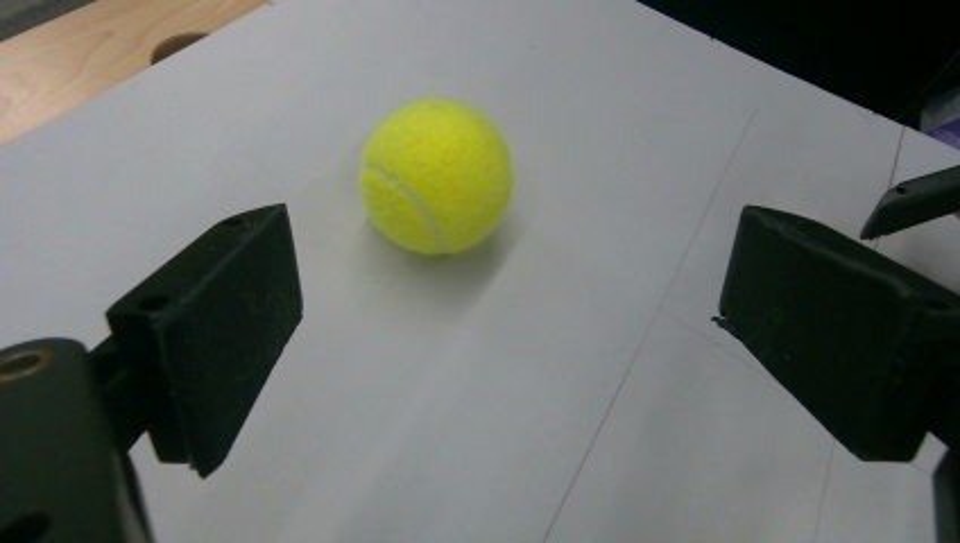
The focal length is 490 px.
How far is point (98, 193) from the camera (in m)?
0.226
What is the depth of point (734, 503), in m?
0.197
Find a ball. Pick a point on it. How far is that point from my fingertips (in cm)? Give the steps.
Where the fingertips would meet: pixel (501, 249), depth ≈ 10.8 cm
Ball: pixel (438, 175), depth ≈ 18.7 cm
Ahead = object depth - fingertip depth = 18.7 - 10.8 = 7.9 cm
Right of the fingertips ≈ -2.0 cm
Down from the fingertips ≈ -3.2 cm
Distance = √(ahead² + right² + down²) = √(7.9² + (-2.0)² + (-3.2)²) = 8.8 cm
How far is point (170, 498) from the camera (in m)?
0.168
